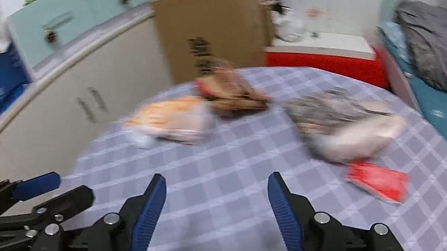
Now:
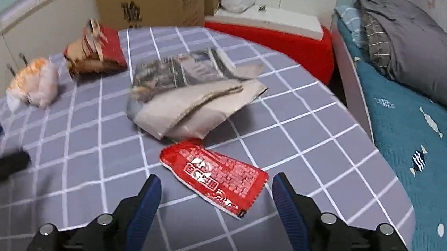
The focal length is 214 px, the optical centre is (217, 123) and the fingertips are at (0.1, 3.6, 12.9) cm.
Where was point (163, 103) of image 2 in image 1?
[351, 134]
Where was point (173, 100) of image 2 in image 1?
[358, 132]
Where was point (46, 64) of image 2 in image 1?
[196, 102]
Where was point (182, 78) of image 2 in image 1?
[337, 115]
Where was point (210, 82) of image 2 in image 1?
[366, 117]
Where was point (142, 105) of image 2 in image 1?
[326, 138]
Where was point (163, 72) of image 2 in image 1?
[319, 110]
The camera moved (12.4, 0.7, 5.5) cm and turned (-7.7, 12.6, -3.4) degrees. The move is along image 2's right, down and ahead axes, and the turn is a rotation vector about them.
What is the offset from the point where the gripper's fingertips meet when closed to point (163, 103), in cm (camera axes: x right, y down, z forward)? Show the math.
Same point in image 1: (351, 134)
Lens distortion: too large to triangulate
Estimated depth ≈ 14.7 cm
Right of the camera = (x - centre x) × depth / focal length = (163 - 217) × 14.7 / 214 = -3.7 cm
Down from the camera = (y - centre y) × depth / focal length = (103 - 123) × 14.7 / 214 = -1.4 cm
Offset = (right, down, depth) - fingertips = (-3.7, -1.4, 14.7) - (0.1, 3.6, 12.9) = (-3.8, -5.0, 1.8) cm
Is that point where the fingertips would close? no
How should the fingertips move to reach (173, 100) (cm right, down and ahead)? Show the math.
Same point in image 1: (358, 132)
Lens distortion: too large to triangulate
Estimated depth ≈ 14.6 cm
Right of the camera = (x - centre x) × depth / focal length = (173 - 217) × 14.6 / 214 = -3.0 cm
Down from the camera = (y - centre y) × depth / focal length = (100 - 123) × 14.6 / 214 = -1.6 cm
Offset = (right, down, depth) - fingertips = (-3.0, -1.6, 14.6) - (0.1, 3.6, 12.9) = (-3.1, -5.2, 1.7) cm
Is that point where the fingertips would close? no
